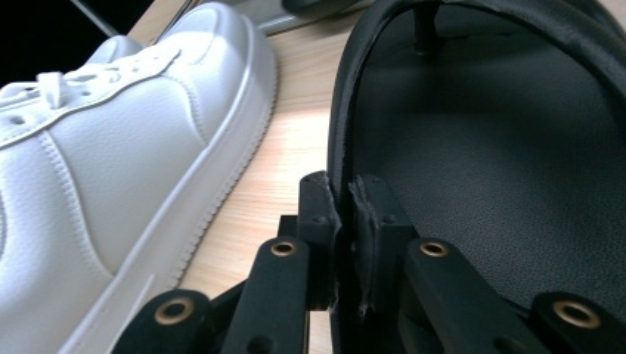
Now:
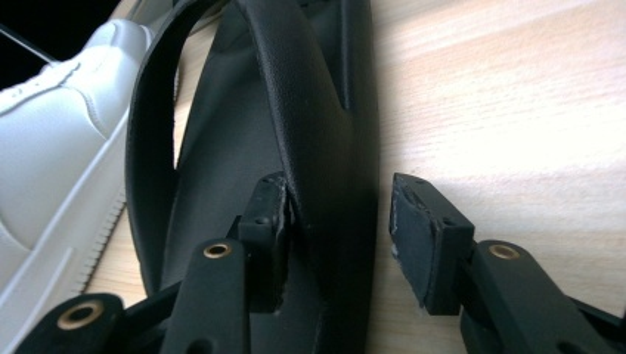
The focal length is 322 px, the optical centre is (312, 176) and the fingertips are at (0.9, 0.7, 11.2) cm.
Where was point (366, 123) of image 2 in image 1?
out of view
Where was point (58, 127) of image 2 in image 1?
[158, 126]
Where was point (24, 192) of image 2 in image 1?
[116, 204]
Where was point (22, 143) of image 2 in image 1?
[120, 143]
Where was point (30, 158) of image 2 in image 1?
[126, 162]
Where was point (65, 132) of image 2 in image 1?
[165, 132]
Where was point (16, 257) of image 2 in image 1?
[98, 284]
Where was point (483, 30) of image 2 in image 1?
out of view
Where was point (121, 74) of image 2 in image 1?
[226, 70]
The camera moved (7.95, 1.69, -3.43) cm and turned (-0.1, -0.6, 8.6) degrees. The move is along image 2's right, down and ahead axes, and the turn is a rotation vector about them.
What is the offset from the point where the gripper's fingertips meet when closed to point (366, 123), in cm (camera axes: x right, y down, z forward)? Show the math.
Same point in image 1: out of view, so can't triangulate
Estimated depth ~ 11.0 cm
Right of the camera = (x - centre x) * depth / focal length = (366 - 312) * 11.0 / 322 = 1.8 cm
Down from the camera = (y - centre y) * depth / focal length = (123 - 176) * 11.0 / 322 = -1.8 cm
From the fingertips = (right, down, depth) - fingertips = (1.8, -1.8, 11.0) - (0.9, 0.7, 11.2) = (0.9, -2.5, -0.2) cm
Between the fingers? no
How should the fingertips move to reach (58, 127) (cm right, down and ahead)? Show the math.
Same point in image 1: (158, 126)
Lens distortion: small
Without the rotation = (158, 126) rotated by (0.1, 0.6, -8.6) degrees = (156, 149)
Parallax in x = 156 - 58 = 98 px
Pixels from centre = 156 - 312 = -156 px
Depth = (focal length * move right - pixels from centre * move ahead) / parallax = (322 * 7.95 - (-156) * (-3.43)) / 98 = (2559.9 - 535.08) / 98 = 2024.82 / 98 = 20.7 cm
Right of the camera ~ -16.5 cm
Down from the camera ~ -3.2 cm
From the fingertips = (right, down, depth) - fingertips = (-16.5, -3.2, 20.7) - (0.9, 0.7, 11.2) = (-17.4, -3.9, 9.5) cm
Between the fingers? no
